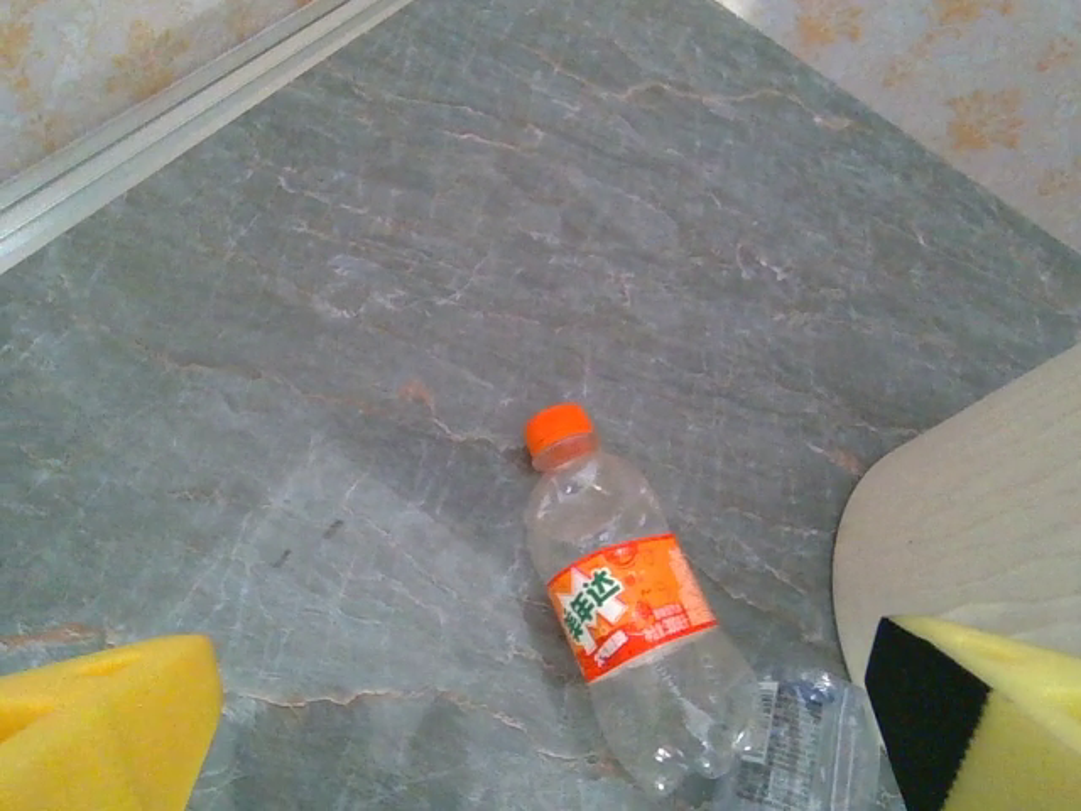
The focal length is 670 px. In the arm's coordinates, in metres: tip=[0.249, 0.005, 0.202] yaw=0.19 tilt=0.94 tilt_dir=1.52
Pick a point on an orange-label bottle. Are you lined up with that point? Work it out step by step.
Orange-label bottle: pixel (629, 598)
Spot straight below the gripper: (392, 701)
Offset right in the image ≈ 0.079 m
Offset up in the image ≈ 0.035 m
Image right, in the arm's axes = (cos(yaw), sin(yaw)) = (cos(0.19), sin(0.19)) = (0.982, 0.189)
Image up, in the arm's axes = (-sin(yaw), cos(yaw)) = (-0.189, 0.982)
Move = offset right × image right + offset up × image up = 0.079 × (0.982, 0.189) + 0.035 × (-0.189, 0.982) = (0.071, 0.049) m
Goal = tip + move = (0.249, 0.005) + (0.071, 0.049) = (0.320, 0.054) m
Distance to move = √(0.071² + 0.049²) = 0.086 m
Lined up (within 0.02 m)? 0.086 ≥ 0.02, so no
